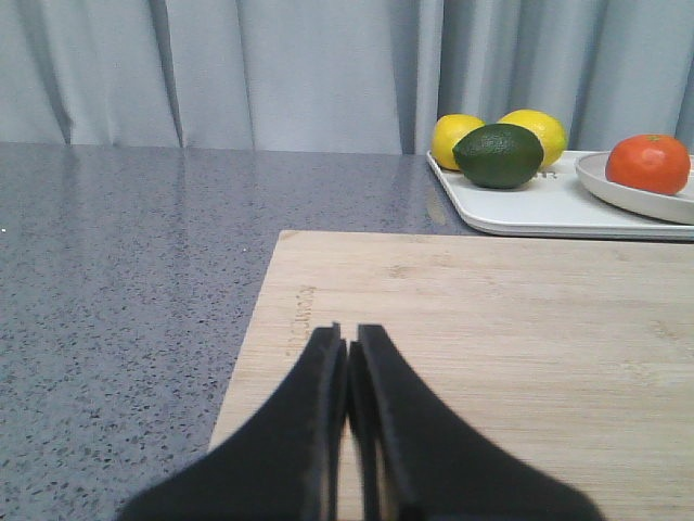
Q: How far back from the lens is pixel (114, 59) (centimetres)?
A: 62.2 centimetres.
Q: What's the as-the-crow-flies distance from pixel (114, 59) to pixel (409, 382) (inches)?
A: 25.3 inches.
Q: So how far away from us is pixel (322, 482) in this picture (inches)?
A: 2.7 inches.
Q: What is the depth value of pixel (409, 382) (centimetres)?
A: 9.3 centimetres.
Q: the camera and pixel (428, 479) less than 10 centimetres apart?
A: Yes.
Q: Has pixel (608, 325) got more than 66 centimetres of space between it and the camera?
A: No.
